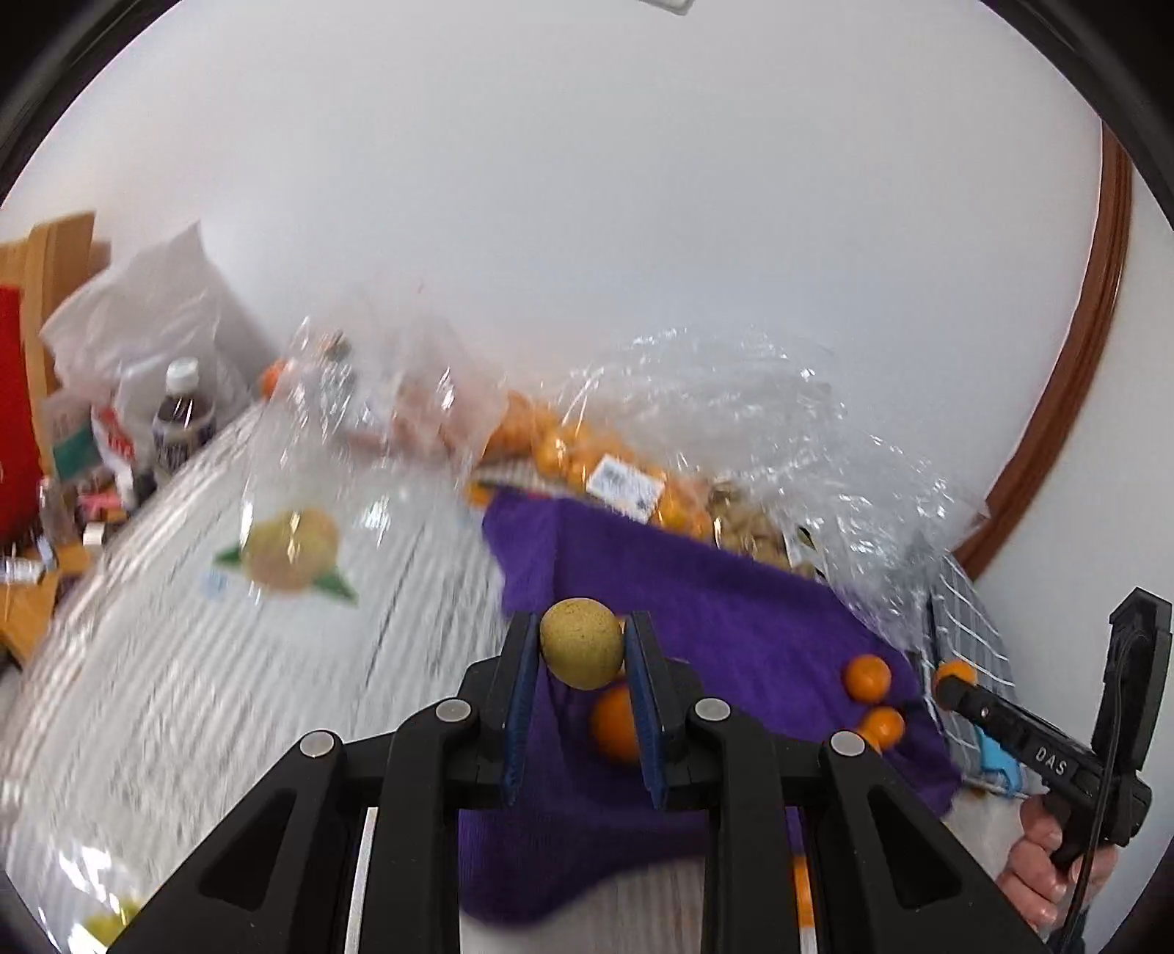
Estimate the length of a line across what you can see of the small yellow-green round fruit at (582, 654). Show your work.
Physical size ≈ 2.5 cm
Opposite edges: (579, 598), (584, 691)
Size in pixels = √((584 − 579)² + (691 − 598)²) = 93 px
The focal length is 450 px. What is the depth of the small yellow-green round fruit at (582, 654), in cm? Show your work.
Distance from the camera = focal length × physical size / size in pixels = 450 × 2.5 / 93 = 12.1 cm
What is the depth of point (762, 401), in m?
0.403
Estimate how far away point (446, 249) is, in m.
0.366
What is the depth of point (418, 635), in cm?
21.6
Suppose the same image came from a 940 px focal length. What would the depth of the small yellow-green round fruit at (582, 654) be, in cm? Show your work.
Distance from the camera = focal length × physical size / size in pixels = 940 × 2.5 / 93 = 25.3 cm
